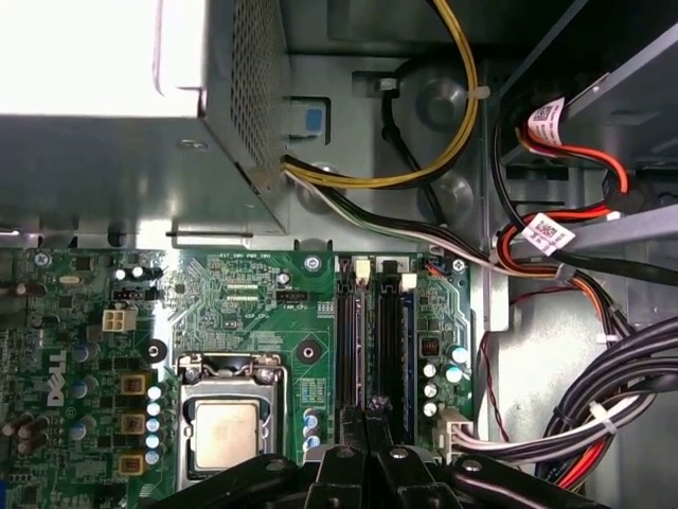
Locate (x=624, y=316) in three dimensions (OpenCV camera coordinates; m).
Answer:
(0.120, 0.024, 0.175)

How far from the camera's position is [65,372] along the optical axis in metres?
0.20

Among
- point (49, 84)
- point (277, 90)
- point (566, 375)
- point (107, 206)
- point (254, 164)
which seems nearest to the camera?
point (49, 84)

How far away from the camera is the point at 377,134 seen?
0.740 feet

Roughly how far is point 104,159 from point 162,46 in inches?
1.38

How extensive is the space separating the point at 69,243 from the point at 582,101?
0.24m

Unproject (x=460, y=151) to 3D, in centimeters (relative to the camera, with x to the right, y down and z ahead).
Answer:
(5.2, -4.6, 17.8)

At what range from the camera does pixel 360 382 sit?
20.0cm

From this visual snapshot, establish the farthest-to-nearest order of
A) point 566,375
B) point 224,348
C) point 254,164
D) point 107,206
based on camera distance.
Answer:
point 566,375 > point 224,348 > point 107,206 > point 254,164

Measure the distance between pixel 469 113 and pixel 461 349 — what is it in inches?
4.22

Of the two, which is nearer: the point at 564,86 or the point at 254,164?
the point at 254,164

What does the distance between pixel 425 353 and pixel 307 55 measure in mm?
169

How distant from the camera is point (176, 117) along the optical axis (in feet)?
0.23

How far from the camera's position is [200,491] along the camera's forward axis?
0.296 feet

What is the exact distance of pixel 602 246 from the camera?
0.13 metres

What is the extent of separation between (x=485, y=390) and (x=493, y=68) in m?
0.17

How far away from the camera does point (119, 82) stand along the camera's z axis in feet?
0.22

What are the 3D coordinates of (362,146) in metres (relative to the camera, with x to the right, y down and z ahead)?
(0.013, -0.060, 0.225)

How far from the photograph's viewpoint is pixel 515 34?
0.664 ft

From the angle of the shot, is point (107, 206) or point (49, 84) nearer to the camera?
point (49, 84)

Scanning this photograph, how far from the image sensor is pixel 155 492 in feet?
0.65

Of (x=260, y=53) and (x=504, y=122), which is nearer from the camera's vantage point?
(x=260, y=53)

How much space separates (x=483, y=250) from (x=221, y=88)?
0.17 meters
